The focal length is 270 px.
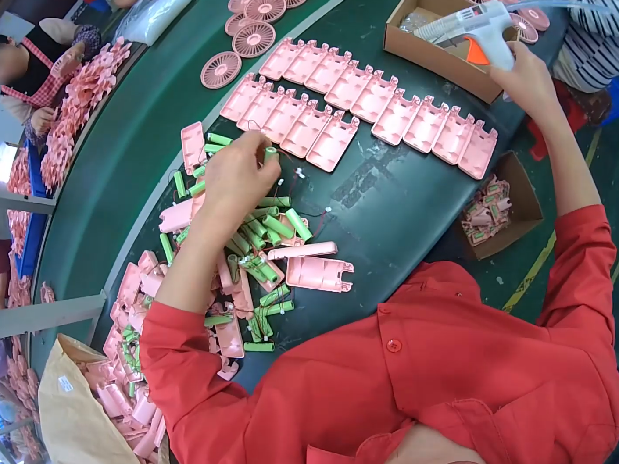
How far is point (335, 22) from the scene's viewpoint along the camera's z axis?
0.410 m

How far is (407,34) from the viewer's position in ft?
1.053

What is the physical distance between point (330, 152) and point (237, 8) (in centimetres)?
46.0

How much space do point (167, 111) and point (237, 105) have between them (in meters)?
0.206

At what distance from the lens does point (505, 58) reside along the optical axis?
0.242 metres

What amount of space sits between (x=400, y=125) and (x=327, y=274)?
247 millimetres

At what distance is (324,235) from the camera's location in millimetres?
391

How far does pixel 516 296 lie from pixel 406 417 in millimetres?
1202

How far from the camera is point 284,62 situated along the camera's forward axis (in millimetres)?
414

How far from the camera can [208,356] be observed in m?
0.275

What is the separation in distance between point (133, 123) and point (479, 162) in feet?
2.385

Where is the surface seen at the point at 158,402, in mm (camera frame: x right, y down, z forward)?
(-164, 181, 215)

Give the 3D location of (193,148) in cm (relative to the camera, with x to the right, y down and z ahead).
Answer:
(-20.8, -15.1, 43.7)

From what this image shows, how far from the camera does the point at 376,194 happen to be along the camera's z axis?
0.382 meters

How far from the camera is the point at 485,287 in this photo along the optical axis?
1.005 metres

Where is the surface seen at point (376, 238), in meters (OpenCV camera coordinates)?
(0.096, 0.009, 0.381)

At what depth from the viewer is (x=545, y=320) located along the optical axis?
216 mm

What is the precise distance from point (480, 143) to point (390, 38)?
22.2 centimetres
